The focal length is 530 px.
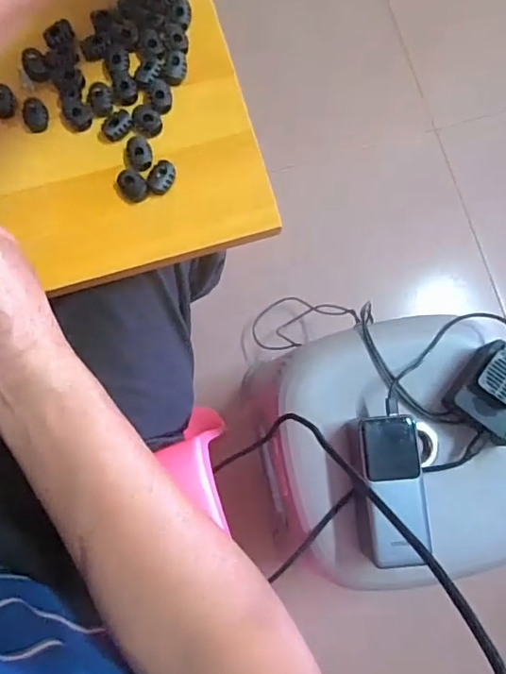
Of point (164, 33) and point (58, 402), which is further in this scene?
point (164, 33)

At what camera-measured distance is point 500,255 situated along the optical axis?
1106mm

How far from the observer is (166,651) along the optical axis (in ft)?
0.866

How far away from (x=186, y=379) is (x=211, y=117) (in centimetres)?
20.3

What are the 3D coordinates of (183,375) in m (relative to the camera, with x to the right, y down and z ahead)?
(-0.057, 0.031, 0.431)

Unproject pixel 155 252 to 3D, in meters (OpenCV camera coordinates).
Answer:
(-0.067, -0.058, 0.364)

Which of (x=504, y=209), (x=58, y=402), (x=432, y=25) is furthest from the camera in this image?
(x=432, y=25)

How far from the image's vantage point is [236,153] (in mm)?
365

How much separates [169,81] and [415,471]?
1.227 ft

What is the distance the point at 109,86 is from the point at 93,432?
25.0 centimetres

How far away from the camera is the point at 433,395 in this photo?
538 millimetres

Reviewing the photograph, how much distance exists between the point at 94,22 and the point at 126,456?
0.313m

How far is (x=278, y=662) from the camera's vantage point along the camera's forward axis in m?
0.267

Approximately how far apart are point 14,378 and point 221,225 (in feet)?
0.558

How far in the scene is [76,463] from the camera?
0.875 ft

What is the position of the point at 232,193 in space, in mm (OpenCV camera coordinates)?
(-14, -98, 363)

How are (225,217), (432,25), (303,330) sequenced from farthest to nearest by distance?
1. (432,25)
2. (303,330)
3. (225,217)

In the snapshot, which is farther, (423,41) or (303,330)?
(423,41)

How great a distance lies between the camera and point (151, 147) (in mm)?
365

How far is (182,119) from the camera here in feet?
1.220

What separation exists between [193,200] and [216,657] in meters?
0.274

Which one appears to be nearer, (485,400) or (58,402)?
(58,402)

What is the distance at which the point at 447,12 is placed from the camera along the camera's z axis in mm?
1218
